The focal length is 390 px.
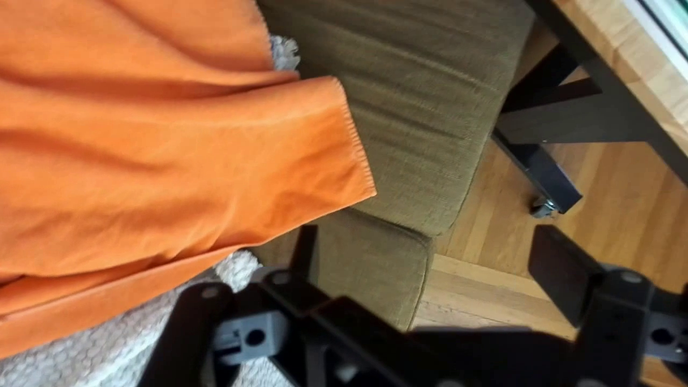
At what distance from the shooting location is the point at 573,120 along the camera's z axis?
679 mm

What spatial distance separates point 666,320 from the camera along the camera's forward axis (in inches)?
4.34

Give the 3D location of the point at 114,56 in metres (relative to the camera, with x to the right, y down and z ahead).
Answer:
(-0.236, -0.142, 0.402)

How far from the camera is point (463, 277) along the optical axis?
4.055 ft

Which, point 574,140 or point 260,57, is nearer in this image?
point 260,57

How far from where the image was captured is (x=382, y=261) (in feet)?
2.427

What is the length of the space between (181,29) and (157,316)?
15.89 inches

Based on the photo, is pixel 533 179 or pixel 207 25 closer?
pixel 207 25

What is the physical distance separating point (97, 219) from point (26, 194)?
69mm

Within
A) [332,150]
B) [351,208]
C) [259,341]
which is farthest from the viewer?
[351,208]

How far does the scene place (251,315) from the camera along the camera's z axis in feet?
0.363

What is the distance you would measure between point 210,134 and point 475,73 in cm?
46.4

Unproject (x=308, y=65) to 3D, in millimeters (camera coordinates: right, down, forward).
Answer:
(-69, -229, 694)

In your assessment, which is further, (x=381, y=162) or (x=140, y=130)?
(x=381, y=162)

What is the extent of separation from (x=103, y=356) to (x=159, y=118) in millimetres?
316

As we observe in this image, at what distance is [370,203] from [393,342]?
64.3 centimetres

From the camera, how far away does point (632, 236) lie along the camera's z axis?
1.220m

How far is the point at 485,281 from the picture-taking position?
123.8 centimetres

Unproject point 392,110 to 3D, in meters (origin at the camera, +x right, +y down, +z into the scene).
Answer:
(0.080, -0.152, 0.702)

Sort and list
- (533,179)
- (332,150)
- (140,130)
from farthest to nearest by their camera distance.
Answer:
1. (533,179)
2. (332,150)
3. (140,130)

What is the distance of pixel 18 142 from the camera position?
0.371 metres

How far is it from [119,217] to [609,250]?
133.0cm

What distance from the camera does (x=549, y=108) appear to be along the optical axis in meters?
0.708
